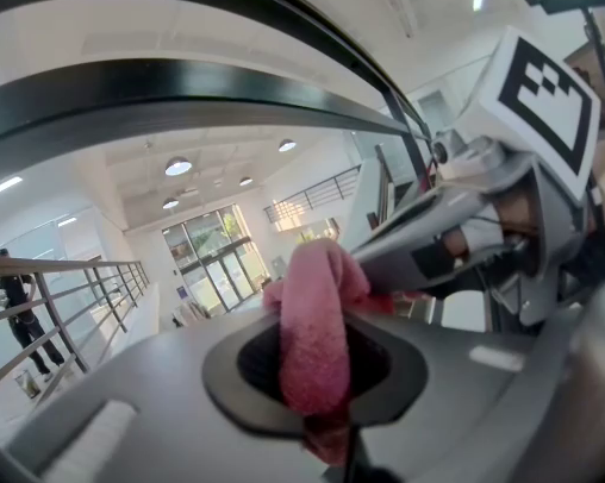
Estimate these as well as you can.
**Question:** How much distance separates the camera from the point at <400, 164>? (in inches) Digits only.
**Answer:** 173.7

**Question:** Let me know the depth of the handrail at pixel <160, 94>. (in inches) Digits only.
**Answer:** 2.0

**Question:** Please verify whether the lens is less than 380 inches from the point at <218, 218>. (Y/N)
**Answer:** Y

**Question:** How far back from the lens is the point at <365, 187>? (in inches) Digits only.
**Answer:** 136.1

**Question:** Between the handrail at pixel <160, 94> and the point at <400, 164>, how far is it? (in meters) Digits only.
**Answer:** 5.624

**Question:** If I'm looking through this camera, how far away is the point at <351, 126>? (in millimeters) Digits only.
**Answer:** 229

